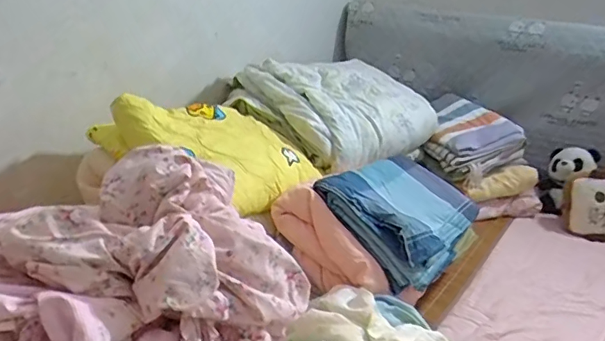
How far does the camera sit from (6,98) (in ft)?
3.268

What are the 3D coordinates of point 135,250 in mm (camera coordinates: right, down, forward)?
(-207, 100, 616)

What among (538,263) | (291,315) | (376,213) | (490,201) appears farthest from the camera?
(490,201)

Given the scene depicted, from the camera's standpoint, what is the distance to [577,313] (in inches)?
44.83

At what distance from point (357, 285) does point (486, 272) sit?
45.6 cm

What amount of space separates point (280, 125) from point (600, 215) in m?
1.035

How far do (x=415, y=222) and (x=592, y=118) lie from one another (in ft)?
3.715

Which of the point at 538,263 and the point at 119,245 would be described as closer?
the point at 119,245

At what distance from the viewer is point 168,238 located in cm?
61.2

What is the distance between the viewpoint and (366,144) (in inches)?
51.89

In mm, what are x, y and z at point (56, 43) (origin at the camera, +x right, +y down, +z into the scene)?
(-557, -288, 1125)

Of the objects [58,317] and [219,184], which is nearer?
[58,317]

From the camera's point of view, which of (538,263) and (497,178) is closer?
(538,263)

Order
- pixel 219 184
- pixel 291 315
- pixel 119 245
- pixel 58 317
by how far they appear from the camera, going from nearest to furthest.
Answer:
pixel 58 317, pixel 119 245, pixel 291 315, pixel 219 184

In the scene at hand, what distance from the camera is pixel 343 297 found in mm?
897

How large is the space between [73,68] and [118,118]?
322mm

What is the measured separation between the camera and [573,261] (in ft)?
4.453

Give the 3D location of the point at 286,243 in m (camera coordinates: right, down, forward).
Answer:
(-0.033, 0.149, 1.015)

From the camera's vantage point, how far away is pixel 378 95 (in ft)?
4.668

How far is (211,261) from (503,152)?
1.193 m

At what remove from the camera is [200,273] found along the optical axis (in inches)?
23.95

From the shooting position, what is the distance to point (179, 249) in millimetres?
606

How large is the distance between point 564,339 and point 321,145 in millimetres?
689
